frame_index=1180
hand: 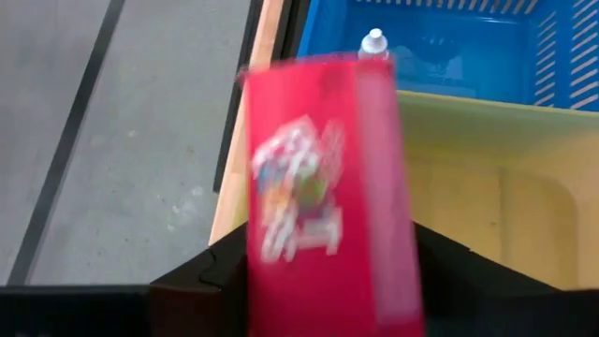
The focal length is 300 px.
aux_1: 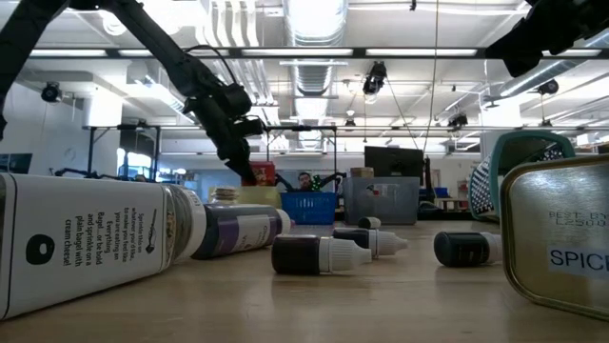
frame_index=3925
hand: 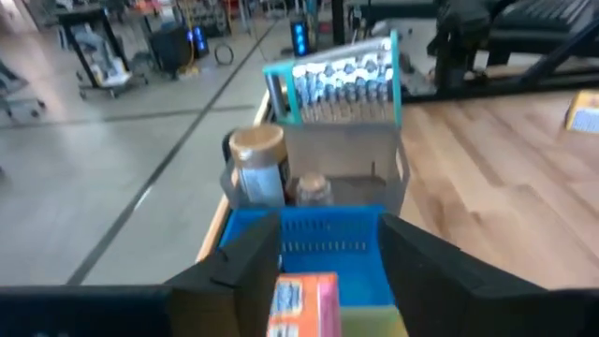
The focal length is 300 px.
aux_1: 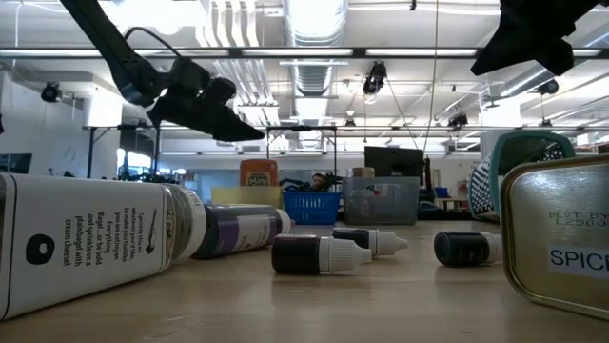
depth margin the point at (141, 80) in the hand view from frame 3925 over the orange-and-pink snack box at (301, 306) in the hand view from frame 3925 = 3663 millimeters.
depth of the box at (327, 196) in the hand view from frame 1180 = 67 millimeters.
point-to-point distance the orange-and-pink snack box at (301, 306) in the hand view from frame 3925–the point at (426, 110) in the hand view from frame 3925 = 532 millimeters.
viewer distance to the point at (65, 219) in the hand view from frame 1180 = 1153 millimeters.
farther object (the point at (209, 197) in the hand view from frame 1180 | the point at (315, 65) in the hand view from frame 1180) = The point at (209, 197) in the hand view from frame 1180.
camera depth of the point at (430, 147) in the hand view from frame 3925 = 476 millimeters.
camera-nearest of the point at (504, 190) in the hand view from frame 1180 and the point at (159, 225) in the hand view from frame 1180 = The point at (504, 190) in the hand view from frame 1180.
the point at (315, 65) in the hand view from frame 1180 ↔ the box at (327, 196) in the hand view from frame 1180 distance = 32 millimeters.
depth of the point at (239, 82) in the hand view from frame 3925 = 3589 millimeters.
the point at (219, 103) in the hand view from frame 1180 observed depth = 1178 millimeters.
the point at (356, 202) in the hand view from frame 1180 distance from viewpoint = 66 millimeters.
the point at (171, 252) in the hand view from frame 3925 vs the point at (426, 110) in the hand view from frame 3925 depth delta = 903 millimeters.
